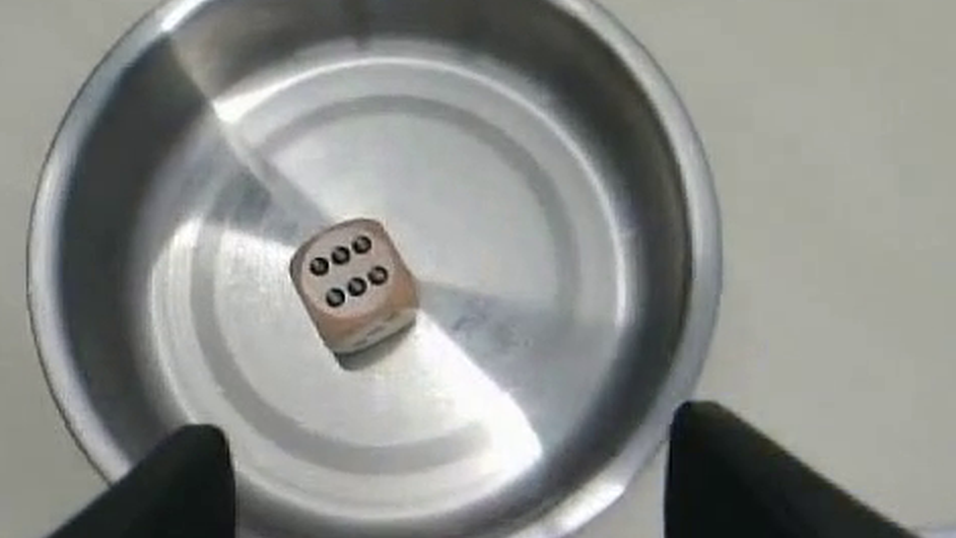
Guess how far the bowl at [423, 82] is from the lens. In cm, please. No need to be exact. Approximately 32 cm.
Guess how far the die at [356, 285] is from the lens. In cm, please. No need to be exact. Approximately 26 cm.
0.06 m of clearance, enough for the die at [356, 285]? Yes.
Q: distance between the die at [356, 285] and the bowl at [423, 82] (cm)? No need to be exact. Approximately 8 cm.
